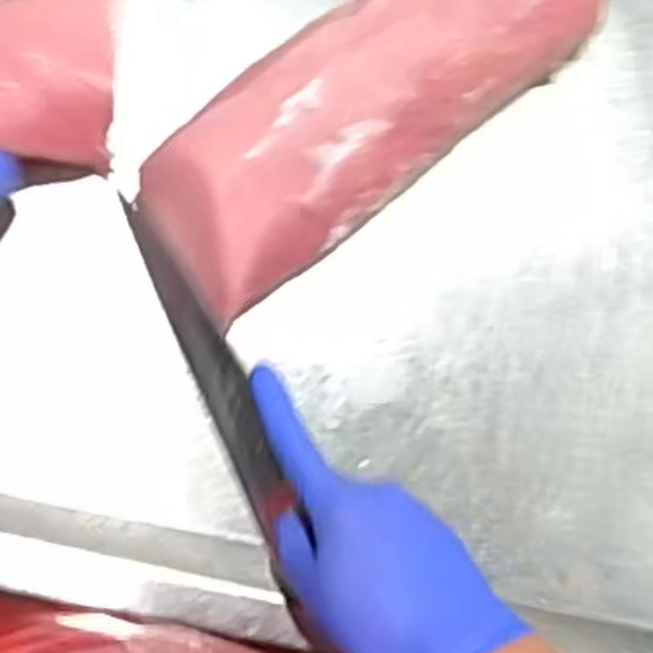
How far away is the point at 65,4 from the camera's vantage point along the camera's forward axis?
1.662 ft

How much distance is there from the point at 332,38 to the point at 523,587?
12.92 inches

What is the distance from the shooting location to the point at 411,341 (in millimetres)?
597

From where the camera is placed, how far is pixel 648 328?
62.8 centimetres

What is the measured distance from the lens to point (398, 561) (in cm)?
47.5

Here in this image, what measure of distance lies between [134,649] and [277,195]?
24.2 centimetres

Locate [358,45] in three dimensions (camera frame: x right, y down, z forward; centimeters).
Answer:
(1.6, -15.1, 54.5)

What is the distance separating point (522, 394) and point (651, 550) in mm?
116

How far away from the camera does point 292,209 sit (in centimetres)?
53.7

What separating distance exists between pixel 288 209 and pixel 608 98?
0.223 meters

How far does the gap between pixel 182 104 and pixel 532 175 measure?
213mm

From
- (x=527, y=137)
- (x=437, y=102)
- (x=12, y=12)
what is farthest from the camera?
(x=527, y=137)

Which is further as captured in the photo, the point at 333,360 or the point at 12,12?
the point at 333,360

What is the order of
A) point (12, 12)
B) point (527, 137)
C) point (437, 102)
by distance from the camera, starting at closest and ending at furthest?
point (12, 12) → point (437, 102) → point (527, 137)

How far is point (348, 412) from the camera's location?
580 mm

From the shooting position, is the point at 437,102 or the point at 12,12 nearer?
the point at 12,12

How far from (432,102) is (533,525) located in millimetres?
249

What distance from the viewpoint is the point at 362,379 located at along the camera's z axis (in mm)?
586

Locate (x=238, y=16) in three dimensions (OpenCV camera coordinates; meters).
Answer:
(-0.053, -0.183, 0.590)

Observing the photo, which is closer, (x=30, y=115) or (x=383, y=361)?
(x=30, y=115)

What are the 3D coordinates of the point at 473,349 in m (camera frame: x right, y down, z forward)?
(0.083, 0.014, 0.601)

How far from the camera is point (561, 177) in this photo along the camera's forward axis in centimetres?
62.2

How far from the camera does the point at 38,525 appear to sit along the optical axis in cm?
52.9
